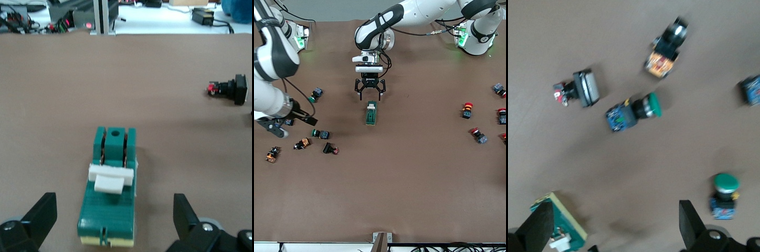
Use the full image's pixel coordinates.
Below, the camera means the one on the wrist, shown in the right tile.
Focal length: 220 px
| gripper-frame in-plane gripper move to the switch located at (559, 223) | 11.5 centimeters to the left; 14.0 centimeters down. |
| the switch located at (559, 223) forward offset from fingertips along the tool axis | 20.7 centimeters. |
